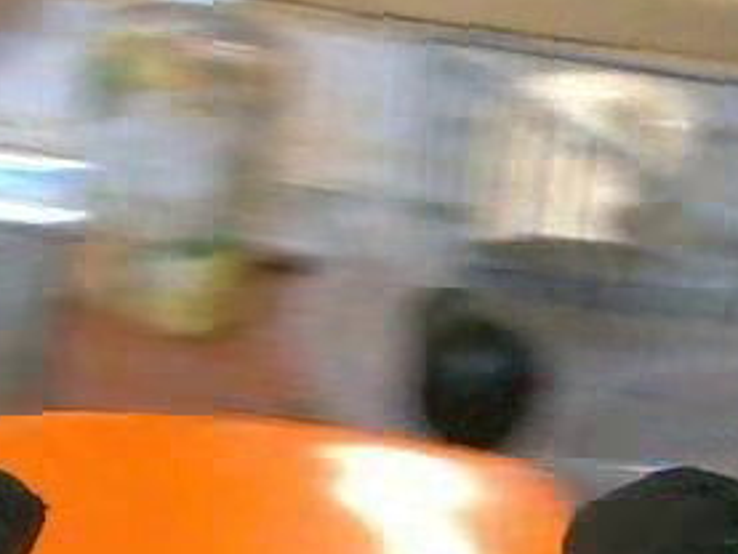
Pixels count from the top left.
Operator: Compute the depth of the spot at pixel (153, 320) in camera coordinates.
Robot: 0.442 meters
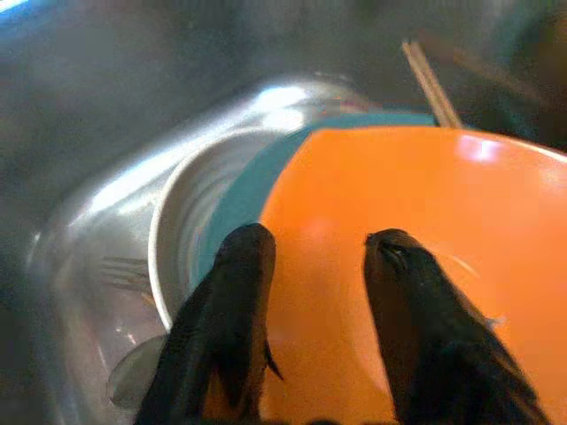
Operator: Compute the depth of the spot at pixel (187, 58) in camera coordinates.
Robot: 0.275 meters
